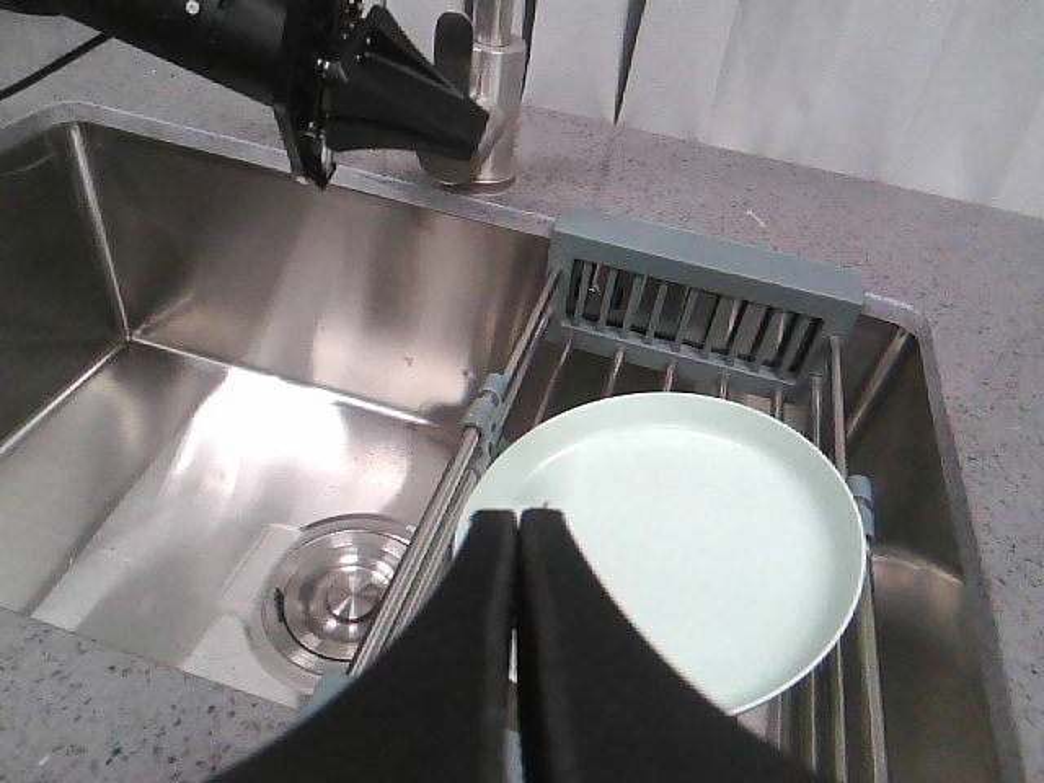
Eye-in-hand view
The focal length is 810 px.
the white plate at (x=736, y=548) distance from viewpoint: 376 millimetres
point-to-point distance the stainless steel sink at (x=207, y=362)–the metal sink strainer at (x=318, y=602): 251 millimetres
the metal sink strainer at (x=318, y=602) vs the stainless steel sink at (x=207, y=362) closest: The metal sink strainer
